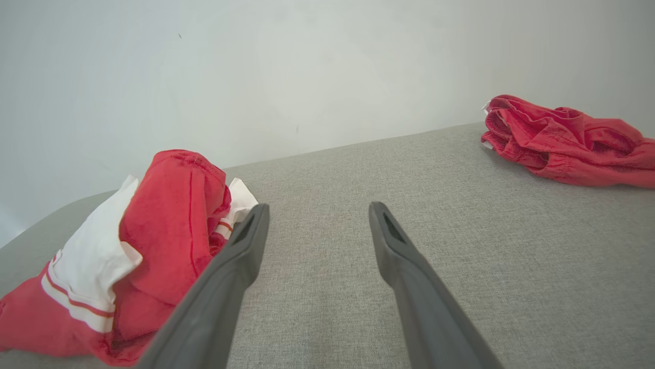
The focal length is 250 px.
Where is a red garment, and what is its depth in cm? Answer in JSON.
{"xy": [581, 150], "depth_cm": 22.5}
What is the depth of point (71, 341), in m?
0.18
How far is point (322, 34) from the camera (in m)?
0.50
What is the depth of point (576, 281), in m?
0.17
